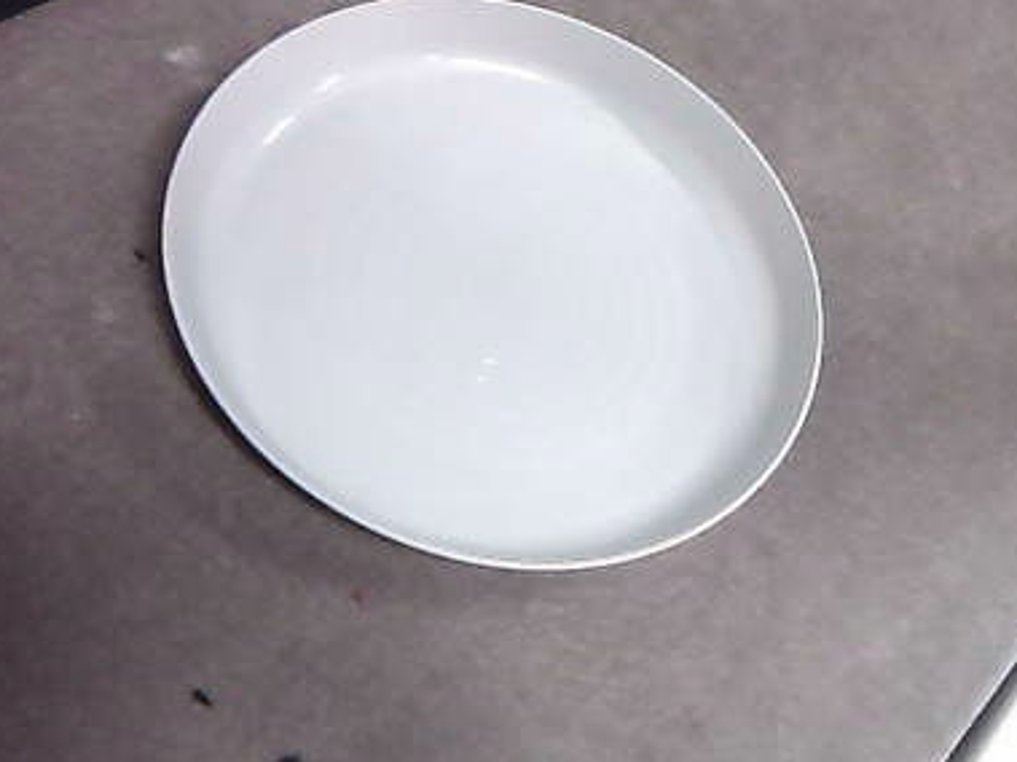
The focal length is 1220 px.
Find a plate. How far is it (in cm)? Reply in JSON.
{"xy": [489, 275], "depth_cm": 35.8}
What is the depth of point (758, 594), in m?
0.350
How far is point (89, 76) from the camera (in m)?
0.343
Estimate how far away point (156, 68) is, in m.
0.351
